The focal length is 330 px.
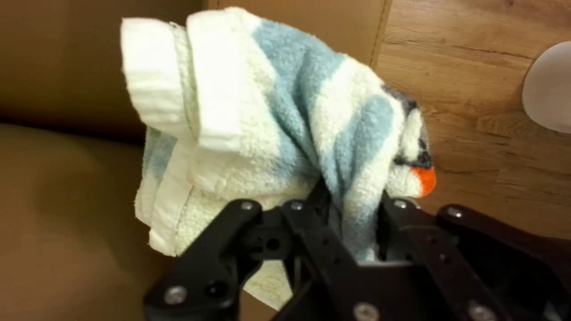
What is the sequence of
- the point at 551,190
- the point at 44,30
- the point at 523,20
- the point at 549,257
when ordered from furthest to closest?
the point at 551,190, the point at 523,20, the point at 44,30, the point at 549,257

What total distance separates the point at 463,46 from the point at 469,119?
197mm

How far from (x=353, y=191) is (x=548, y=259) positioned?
0.065 m

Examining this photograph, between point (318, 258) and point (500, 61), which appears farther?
point (500, 61)

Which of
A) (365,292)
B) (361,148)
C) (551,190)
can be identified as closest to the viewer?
(365,292)

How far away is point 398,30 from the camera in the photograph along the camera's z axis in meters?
0.832

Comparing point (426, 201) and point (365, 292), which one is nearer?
point (365, 292)

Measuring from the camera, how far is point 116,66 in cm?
40.9

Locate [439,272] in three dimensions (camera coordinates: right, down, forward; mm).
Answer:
(41, 30, 88)

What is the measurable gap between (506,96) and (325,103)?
3.137ft

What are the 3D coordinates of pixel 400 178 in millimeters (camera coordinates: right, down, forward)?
(53, 8, 155)

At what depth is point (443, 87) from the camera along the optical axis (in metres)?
0.876

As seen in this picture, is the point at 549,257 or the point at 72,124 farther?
the point at 72,124

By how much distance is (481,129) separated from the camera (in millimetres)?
913

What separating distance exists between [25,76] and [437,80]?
2.848ft

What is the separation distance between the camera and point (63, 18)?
0.386 m

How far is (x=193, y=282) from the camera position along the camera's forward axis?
0.089 metres

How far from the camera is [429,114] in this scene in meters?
0.895

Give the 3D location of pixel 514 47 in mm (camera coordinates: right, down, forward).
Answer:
(594, -298, 858)

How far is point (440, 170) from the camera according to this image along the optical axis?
3.079 feet

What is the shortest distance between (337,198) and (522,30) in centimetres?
98.1

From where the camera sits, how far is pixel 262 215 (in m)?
0.128

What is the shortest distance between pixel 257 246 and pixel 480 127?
96.6cm
